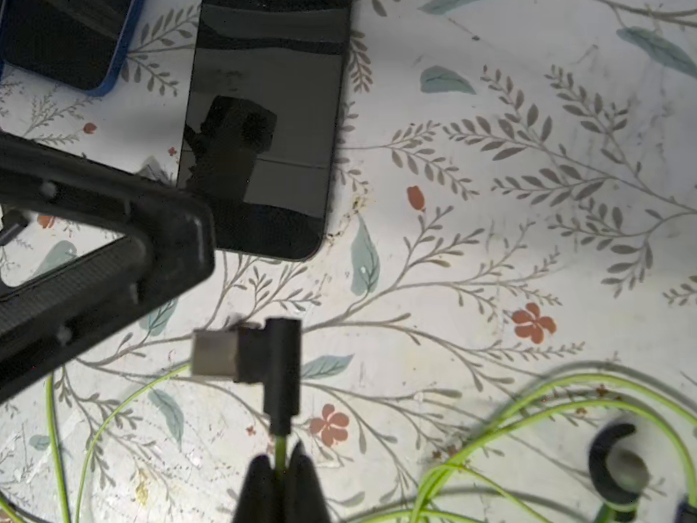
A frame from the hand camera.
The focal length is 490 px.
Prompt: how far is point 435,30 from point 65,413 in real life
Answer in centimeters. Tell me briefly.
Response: Point 65,413 and point 435,30 are 23.8 cm apart.

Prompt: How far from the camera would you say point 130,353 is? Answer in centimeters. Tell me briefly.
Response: Judging by eye, point 130,353 is 22.4 cm from the camera.

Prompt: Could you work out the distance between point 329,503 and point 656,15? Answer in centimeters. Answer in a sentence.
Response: A straight line from point 329,503 to point 656,15 would be 22.5 cm long.

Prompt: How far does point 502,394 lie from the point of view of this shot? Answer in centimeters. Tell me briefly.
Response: Point 502,394 is at a depth of 20.7 cm.

